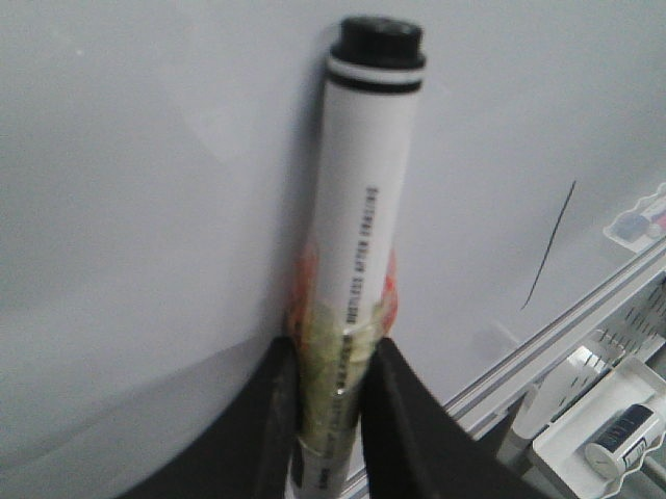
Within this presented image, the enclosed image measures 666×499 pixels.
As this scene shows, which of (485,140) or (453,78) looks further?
(485,140)

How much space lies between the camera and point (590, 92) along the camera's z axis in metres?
0.141

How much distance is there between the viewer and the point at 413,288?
149 millimetres

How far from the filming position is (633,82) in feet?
0.503

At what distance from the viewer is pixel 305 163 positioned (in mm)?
92

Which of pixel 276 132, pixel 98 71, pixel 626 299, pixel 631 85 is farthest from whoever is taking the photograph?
pixel 626 299

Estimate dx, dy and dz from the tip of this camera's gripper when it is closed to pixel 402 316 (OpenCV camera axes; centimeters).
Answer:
(2.1, -0.7, 3.9)

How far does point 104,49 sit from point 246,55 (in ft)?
0.062

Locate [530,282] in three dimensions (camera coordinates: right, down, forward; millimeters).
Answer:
(79, 21, 208)

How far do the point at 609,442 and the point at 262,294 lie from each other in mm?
643

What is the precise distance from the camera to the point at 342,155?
7.9 cm

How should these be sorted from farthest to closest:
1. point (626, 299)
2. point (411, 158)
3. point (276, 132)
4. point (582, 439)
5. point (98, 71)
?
point (582, 439) → point (626, 299) → point (411, 158) → point (276, 132) → point (98, 71)

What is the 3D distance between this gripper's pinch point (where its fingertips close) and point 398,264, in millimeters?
35

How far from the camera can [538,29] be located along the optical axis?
11.1 centimetres

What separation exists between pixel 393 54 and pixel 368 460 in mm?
74

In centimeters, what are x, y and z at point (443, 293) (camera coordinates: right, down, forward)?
(3.5, 2.1, 16.4)

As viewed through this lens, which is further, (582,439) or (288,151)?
(582,439)

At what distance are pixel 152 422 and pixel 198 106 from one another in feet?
0.241

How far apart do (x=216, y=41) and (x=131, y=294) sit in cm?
4.5

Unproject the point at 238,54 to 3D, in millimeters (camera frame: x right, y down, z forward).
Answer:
(-13, -25, 73)

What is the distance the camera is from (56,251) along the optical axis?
0.248 ft

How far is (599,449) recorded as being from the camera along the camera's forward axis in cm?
59.2

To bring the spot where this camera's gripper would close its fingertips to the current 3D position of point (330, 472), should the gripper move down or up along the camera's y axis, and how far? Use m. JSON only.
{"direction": "down", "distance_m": 0.018}

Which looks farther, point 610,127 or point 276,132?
point 610,127

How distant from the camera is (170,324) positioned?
0.097 m

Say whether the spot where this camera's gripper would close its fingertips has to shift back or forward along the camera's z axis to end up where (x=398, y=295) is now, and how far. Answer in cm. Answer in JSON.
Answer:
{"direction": "forward", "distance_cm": 2.9}

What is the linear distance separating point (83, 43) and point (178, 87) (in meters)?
0.013
